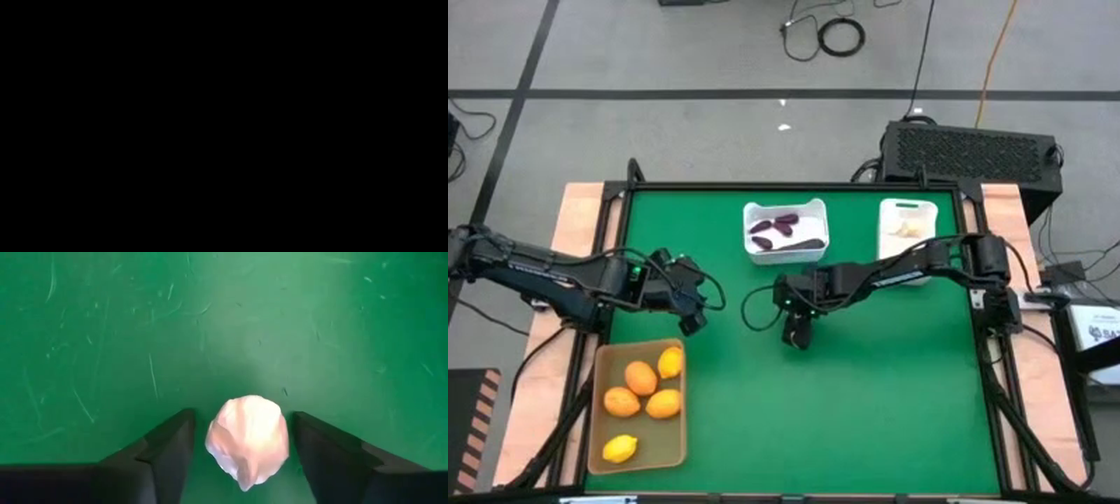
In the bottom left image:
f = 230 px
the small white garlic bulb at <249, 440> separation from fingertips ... 3 cm
